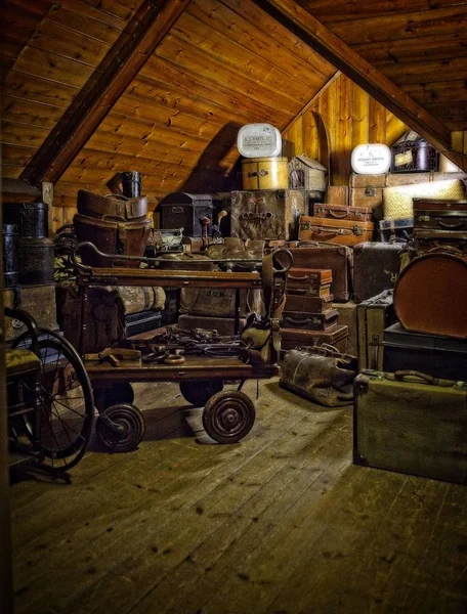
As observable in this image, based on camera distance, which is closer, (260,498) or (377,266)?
(260,498)

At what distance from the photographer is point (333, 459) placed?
3.29 m

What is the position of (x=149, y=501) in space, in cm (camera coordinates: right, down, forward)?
(-39, 91, 281)

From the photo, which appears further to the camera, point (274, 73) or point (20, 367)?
point (274, 73)

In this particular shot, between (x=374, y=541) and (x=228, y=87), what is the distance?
5.15 metres

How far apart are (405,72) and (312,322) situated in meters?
2.07

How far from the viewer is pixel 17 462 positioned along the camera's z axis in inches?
110

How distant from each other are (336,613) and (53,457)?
5.52 ft

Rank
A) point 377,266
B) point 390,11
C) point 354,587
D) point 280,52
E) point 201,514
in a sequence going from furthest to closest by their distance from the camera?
point 280,52 > point 377,266 > point 390,11 > point 201,514 > point 354,587

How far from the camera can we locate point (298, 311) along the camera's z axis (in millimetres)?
5203

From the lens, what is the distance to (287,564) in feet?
7.57

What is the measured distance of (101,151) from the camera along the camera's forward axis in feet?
19.0

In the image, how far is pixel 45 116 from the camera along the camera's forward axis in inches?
195

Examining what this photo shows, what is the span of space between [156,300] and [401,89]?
257cm

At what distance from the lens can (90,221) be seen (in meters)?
4.96

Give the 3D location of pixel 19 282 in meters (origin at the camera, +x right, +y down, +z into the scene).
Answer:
(-1.54, -0.17, 4.35)

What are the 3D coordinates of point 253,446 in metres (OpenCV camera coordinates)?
(0.12, 0.81, 3.49)

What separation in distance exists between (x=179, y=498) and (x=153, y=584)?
2.19 feet

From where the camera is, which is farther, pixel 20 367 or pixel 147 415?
pixel 147 415

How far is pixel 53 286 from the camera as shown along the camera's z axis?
14.8 feet

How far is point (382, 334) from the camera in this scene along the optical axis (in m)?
4.19

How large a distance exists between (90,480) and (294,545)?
3.74 feet

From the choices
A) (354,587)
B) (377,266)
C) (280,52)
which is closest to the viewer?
(354,587)
